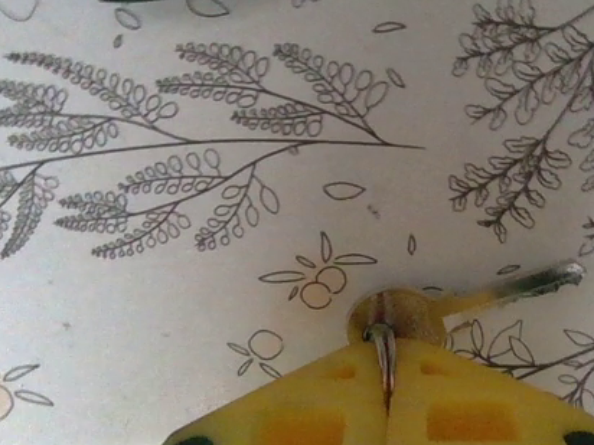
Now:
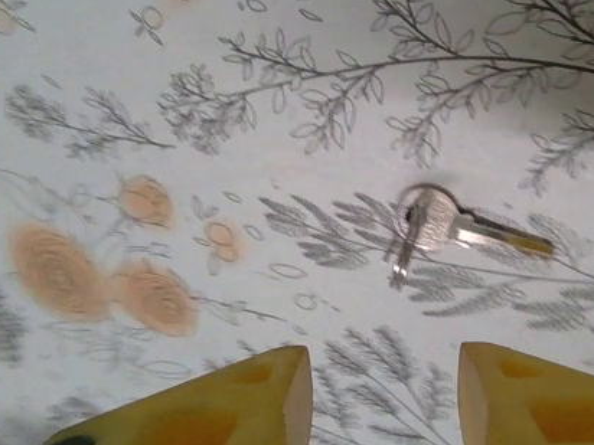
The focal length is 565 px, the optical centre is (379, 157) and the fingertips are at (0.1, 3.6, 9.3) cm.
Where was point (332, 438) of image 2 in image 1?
out of view
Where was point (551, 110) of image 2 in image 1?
out of view
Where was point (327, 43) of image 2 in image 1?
[549, 324]
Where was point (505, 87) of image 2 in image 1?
out of view
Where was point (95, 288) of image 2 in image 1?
out of view
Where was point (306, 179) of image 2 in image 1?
out of view
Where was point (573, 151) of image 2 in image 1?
out of view
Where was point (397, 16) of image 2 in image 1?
out of view
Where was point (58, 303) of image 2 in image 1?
out of view
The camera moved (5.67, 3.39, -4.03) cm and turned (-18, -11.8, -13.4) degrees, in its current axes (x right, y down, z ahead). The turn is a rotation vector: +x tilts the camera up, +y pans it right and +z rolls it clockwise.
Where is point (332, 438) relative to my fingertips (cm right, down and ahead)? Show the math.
Match in image 1: out of view, so can't triangulate
Depth: about 18.9 cm
Right of the camera = (x - centre x) * depth / focal length = (332 - 379) * 18.9 / 565 = -1.6 cm
Down from the camera = (y - centre y) * depth / focal length = (438 - 157) * 18.9 / 565 = 9.4 cm
Offset = (right, down, depth) - fingertips = (-1.6, 9.4, 18.9) - (0.1, 3.6, 9.3) = (-1.7, 5.8, 9.6) cm
Between the fingers? no
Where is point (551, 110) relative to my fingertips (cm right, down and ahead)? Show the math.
Match in image 1: out of view, so can't triangulate
Depth: about 12.4 cm
Right of the camera = (x - centre x) * depth / focal length = (551 - 379) * 12.4 / 565 = 3.8 cm
Down from the camera = (y - centre y) * depth / focal length = (110 - 157) * 12.4 / 565 = -1.0 cm
Offset = (right, down, depth) - fingertips = (3.8, -1.0, 12.4) - (0.1, 3.6, 9.3) = (3.7, -4.6, 3.1) cm
Between the fingers? no
